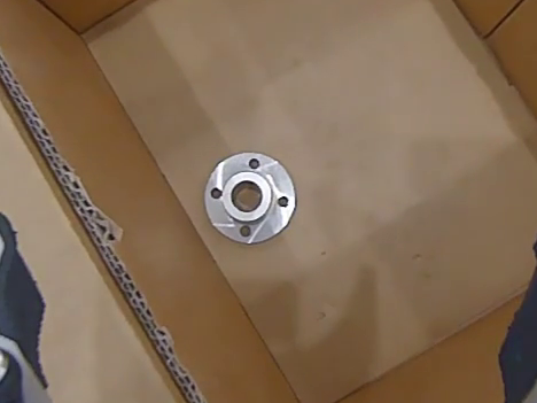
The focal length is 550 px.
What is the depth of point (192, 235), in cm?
32.6
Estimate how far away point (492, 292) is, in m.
0.34
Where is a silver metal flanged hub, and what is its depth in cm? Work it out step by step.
Pixel: (247, 192)
Endpoints: (235, 154), (264, 240)
Size in the image = sqrt((264 - 235)^2 + (240 - 154)^2) = 91 px
Actual size: about 5.6 cm
Depth = focal length * actual size / size in the image = 550 * 5.6 / 91 = 33.8 cm
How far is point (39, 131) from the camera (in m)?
0.20
